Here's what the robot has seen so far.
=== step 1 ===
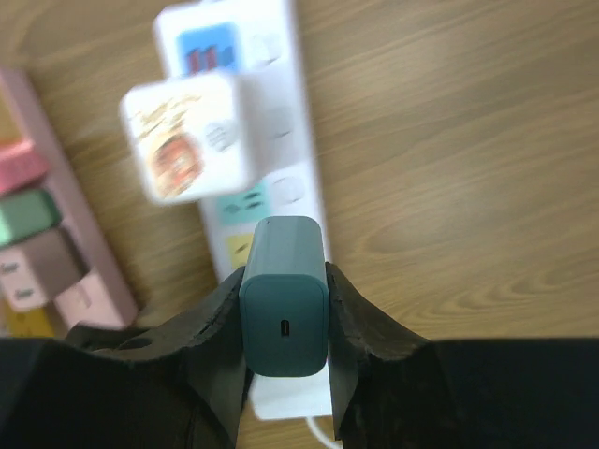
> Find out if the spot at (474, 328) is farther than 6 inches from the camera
yes
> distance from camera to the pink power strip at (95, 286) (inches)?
10.7 inches
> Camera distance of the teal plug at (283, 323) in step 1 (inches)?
4.4 inches
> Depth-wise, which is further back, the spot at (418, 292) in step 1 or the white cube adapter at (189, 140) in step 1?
the spot at (418, 292) in step 1
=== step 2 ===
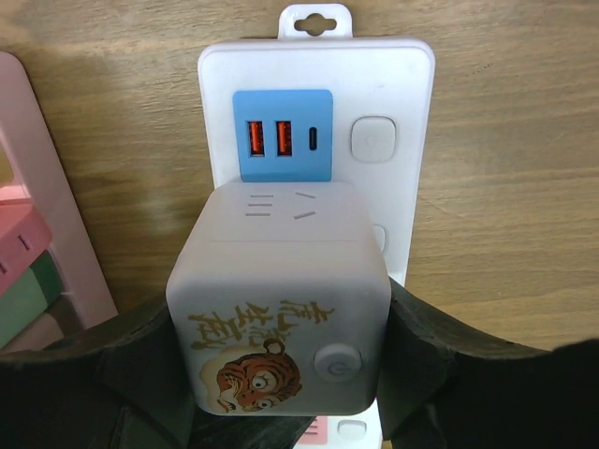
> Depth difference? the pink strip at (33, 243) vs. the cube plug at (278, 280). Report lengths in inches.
2.0 inches
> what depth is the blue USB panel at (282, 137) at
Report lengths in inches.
5.0 inches
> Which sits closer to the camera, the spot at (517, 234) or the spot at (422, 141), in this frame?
the spot at (422, 141)
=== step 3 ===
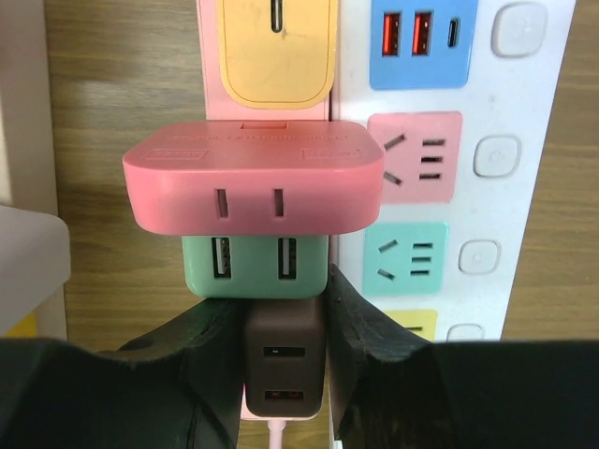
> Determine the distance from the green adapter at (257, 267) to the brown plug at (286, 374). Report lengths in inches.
1.4 inches
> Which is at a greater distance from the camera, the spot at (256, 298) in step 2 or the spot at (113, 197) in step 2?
the spot at (113, 197) in step 2
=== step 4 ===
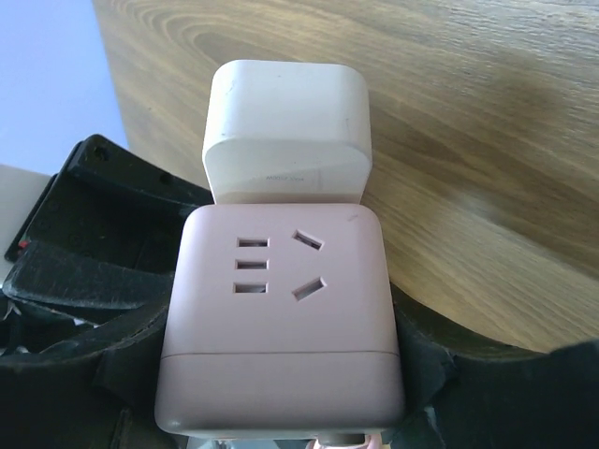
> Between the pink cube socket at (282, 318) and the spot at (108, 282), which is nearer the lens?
the pink cube socket at (282, 318)
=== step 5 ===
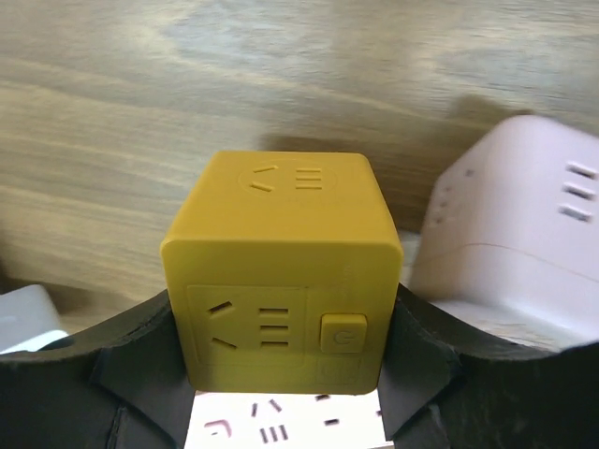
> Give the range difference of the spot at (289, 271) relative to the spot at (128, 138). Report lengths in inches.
-3.4 inches
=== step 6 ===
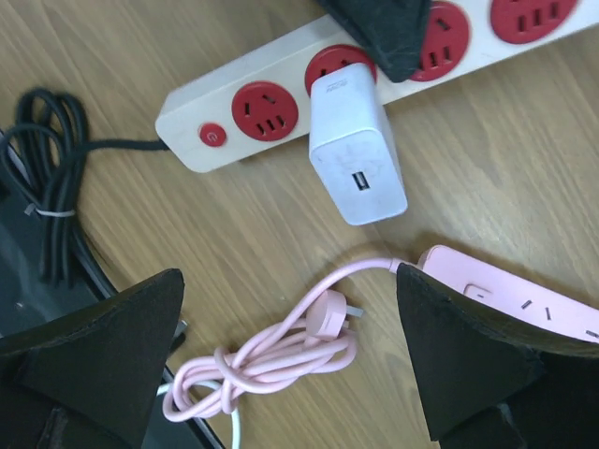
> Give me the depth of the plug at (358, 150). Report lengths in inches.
5.8 inches
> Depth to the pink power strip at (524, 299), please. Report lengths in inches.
8.9 inches
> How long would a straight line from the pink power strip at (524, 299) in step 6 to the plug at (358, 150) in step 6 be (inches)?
6.2 inches
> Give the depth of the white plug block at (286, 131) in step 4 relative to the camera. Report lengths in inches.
3.9 inches
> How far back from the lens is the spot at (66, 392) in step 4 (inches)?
2.2 inches
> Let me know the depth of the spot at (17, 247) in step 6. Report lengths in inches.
13.1 inches
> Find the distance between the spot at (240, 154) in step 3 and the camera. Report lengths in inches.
3.6 inches
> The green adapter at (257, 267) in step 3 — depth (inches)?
4.0 inches
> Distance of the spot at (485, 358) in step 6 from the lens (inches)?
3.0 inches
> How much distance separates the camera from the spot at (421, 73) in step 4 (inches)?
6.2 inches
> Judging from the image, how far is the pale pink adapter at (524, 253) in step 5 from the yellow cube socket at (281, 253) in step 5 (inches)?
2.3 inches
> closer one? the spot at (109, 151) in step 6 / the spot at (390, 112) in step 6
the spot at (390, 112) in step 6
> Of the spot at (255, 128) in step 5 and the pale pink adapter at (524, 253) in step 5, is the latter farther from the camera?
no
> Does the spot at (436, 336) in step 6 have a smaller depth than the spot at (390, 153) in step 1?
yes
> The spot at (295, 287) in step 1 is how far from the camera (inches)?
4.3 inches
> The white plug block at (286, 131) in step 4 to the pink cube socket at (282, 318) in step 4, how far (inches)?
1.9 inches
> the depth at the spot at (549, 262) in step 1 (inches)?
10.8 inches
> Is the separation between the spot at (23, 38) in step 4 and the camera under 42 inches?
yes
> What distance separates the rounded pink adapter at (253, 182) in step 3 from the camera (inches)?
3.3 inches
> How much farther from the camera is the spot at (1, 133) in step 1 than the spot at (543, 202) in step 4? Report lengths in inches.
5.0 inches
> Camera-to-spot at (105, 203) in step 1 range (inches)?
10.9 inches
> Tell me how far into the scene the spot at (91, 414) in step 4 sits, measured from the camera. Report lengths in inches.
2.5 inches
